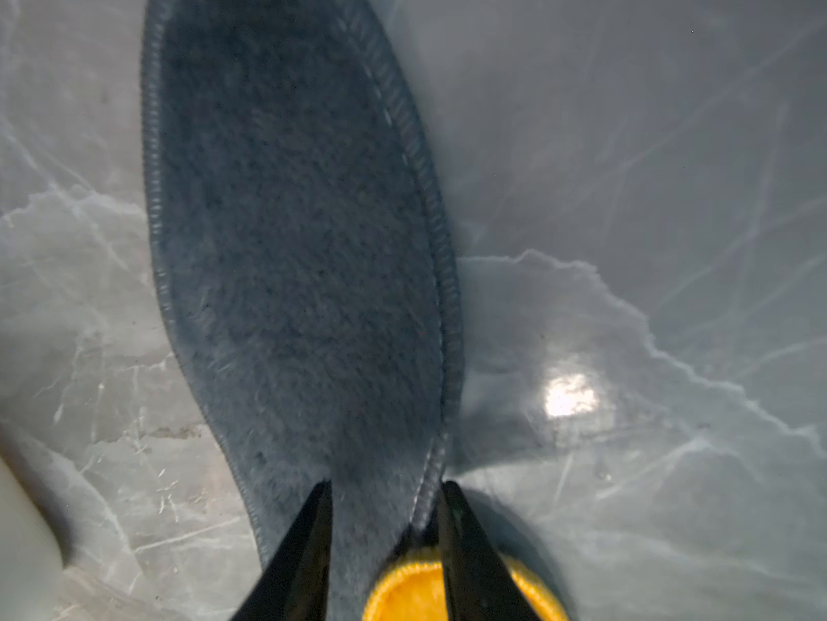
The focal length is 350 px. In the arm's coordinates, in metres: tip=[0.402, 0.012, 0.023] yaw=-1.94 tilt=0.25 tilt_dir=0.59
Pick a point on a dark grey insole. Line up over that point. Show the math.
Dark grey insole: at (301, 247)
Where the gripper would land: (394, 478)
Error right in the picture ≈ -0.025 m
Error up in the picture ≈ 0.062 m
Picture right, in the arm's axes = (cos(yaw), sin(yaw)) = (cos(-1.94), sin(-1.94)) = (-0.361, -0.933)
Picture up, in the arm's axes = (-sin(yaw), cos(yaw)) = (0.933, -0.361)
Move = error right × picture right + error up × picture up = -0.025 × (-0.361, -0.933) + 0.062 × (0.933, -0.361) = (0.067, 0.001) m
Goal = tip + move = (0.402, 0.012) + (0.067, 0.001) = (0.469, 0.013) m
Distance to move = √(0.067² + 0.001²) = 0.067 m
Lined up already (within 0.02 m)? 0.067 ≥ 0.02, so no
